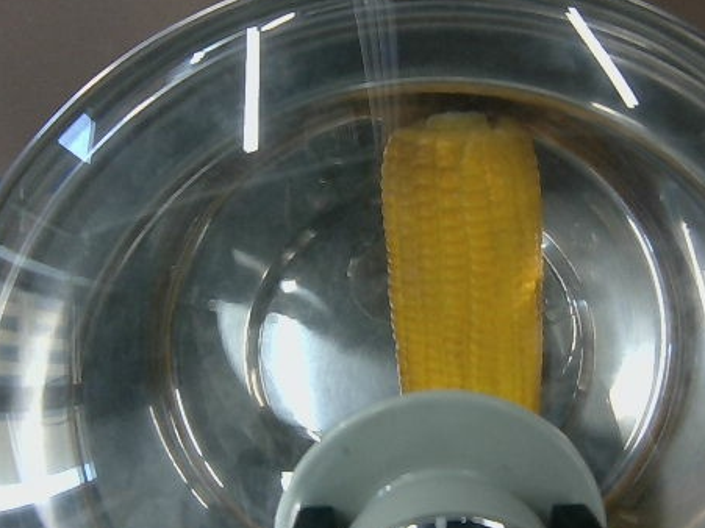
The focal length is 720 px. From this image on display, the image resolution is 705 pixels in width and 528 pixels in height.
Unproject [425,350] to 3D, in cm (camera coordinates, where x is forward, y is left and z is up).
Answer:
(22.8, -2.3, -2.8)

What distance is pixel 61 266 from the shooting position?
0.190 m

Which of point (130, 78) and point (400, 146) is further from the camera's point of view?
point (400, 146)

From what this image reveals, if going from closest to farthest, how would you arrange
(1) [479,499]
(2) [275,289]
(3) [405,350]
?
(1) [479,499] → (3) [405,350] → (2) [275,289]

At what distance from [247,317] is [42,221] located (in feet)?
0.382

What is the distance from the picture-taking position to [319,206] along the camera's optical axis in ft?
0.899

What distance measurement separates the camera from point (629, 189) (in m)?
0.230

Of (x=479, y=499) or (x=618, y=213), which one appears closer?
(x=479, y=499)

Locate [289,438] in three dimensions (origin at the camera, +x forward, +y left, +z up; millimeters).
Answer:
(291, 25, -70)

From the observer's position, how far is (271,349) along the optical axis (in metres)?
0.293

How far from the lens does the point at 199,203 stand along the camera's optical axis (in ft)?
0.725

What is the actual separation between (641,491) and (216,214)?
184mm

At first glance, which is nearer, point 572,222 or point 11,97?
point 572,222

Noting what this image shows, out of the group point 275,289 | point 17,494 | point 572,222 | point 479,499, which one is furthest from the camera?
point 275,289

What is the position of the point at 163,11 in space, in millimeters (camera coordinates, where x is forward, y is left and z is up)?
(295, 76, 101)

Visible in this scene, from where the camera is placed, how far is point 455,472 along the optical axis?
0.474 feet

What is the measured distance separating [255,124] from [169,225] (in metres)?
0.049

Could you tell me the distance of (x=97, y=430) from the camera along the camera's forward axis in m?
0.219

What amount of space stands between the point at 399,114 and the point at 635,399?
0.151 meters

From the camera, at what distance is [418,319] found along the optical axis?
0.227 meters

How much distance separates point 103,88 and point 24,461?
0.103 m

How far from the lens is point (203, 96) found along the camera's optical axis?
175 millimetres

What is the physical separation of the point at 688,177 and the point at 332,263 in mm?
143
